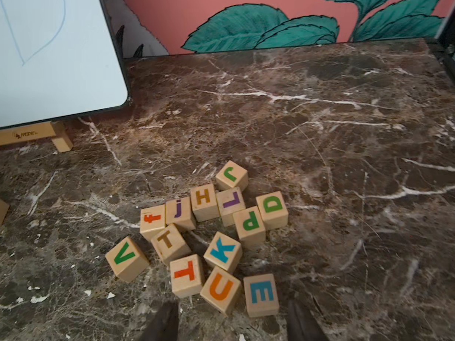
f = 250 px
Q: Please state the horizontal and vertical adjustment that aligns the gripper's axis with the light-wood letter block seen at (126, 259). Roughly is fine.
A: Left: 4 in, down: 5 in.
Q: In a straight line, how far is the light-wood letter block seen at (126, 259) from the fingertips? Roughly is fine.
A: 8 in.
